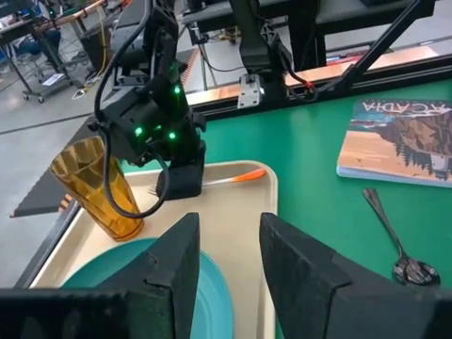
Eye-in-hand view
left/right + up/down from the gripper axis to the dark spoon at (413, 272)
right by 22.6 cm and down by 16.4 cm

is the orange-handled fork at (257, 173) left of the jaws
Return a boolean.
false

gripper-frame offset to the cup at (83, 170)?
left by 17.5 cm, down by 8.5 cm and forward by 29.8 cm

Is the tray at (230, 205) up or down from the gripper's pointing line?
down

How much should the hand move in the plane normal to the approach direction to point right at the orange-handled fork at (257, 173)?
right by 8.3 cm and down by 12.4 cm

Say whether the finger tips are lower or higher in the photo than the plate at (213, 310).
higher

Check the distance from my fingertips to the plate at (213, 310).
around 28.5 cm

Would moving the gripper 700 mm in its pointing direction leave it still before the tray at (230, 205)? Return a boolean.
false

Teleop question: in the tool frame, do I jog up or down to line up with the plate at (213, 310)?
down

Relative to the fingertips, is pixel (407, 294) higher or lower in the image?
lower

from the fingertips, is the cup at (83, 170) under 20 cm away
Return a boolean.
false

